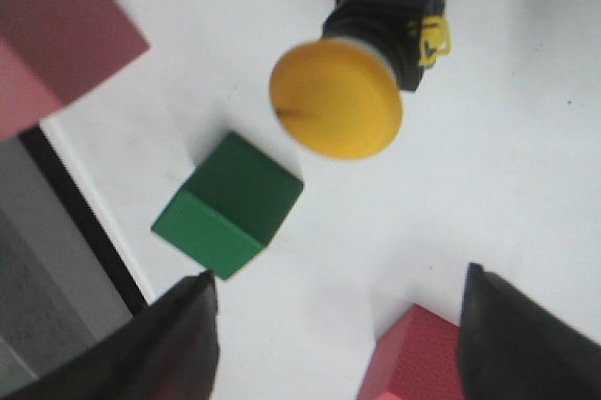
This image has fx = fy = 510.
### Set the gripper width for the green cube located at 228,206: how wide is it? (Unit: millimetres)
46 millimetres

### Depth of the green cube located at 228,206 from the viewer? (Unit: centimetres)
22.8 centimetres

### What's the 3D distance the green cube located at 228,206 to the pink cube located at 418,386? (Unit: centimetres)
13.1 centimetres

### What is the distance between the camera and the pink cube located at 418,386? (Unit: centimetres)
25.9 centimetres

